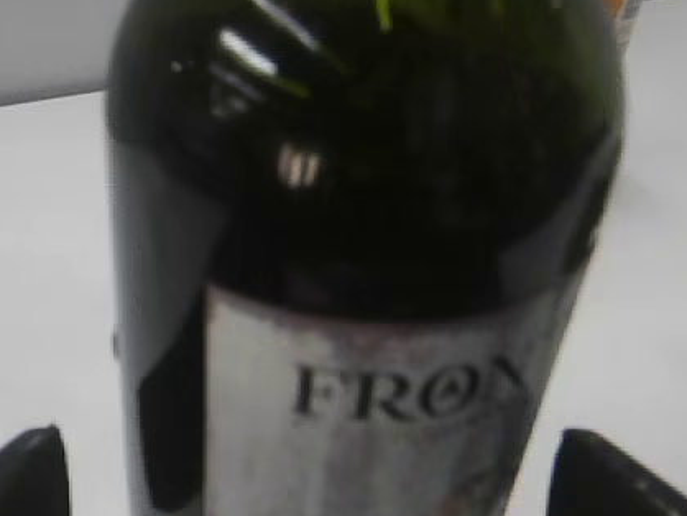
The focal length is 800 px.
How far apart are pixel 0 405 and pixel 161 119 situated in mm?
199

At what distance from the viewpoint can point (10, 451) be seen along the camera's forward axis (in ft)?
0.34

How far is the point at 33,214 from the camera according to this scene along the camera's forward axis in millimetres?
324

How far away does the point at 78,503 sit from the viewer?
0.21 meters

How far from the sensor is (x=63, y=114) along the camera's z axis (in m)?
0.40

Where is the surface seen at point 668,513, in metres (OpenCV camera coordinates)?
(0.036, 0.029, 0.094)

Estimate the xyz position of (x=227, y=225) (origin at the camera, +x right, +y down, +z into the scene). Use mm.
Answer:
(-10, -3, 68)

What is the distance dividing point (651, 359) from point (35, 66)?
0.34 metres

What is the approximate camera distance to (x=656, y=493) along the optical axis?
0.322 feet

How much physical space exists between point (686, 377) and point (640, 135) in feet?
0.65

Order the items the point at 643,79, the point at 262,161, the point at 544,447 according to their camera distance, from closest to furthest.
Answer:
the point at 262,161, the point at 544,447, the point at 643,79

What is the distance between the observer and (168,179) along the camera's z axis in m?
0.07

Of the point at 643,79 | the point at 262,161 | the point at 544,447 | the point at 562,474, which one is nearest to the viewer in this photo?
the point at 262,161

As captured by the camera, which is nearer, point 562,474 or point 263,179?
point 263,179

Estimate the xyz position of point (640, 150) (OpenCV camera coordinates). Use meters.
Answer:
(0.152, -0.055, 0.428)

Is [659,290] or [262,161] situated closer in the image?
[262,161]

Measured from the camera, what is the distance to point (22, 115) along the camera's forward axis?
396 millimetres

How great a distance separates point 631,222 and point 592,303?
0.07 m

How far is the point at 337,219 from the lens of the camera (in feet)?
0.22

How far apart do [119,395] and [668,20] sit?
52.3 centimetres

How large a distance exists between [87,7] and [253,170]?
40.7 centimetres

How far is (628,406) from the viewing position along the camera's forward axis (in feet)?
0.88
